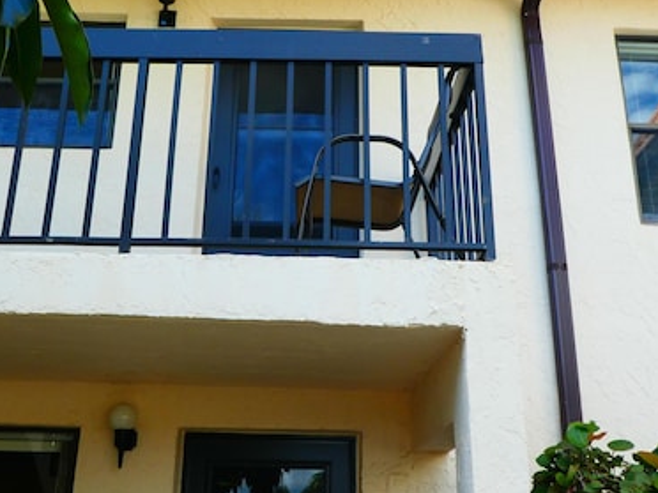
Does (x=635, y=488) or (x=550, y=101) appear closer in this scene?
(x=635, y=488)

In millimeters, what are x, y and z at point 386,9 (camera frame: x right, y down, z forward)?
(351, -1459, 4792)

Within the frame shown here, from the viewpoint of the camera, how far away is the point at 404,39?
3128mm

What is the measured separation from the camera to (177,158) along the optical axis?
442 cm

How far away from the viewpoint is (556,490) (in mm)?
3134

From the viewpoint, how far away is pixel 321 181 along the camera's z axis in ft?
12.5

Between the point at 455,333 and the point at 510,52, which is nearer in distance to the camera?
the point at 455,333

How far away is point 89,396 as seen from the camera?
13.0 ft

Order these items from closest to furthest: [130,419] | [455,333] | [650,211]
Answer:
[455,333] < [130,419] < [650,211]

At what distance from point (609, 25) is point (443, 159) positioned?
2.37m

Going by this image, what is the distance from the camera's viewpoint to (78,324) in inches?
112

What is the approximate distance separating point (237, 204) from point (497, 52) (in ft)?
5.92

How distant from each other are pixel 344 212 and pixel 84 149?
1.57 metres

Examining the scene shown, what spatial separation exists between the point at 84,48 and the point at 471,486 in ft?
5.93

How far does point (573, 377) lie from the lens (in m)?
3.97

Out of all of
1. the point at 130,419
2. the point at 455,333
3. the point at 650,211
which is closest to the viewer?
the point at 455,333

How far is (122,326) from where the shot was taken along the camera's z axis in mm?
2863

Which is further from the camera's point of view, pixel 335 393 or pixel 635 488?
pixel 335 393

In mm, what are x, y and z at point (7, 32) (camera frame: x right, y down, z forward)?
(-646, -431, 1538)

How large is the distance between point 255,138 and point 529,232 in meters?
1.70

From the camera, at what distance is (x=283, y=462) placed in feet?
13.2

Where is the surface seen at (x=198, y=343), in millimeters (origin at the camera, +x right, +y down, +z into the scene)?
(-524, 391, 3102)

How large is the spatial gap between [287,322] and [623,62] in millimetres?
3187
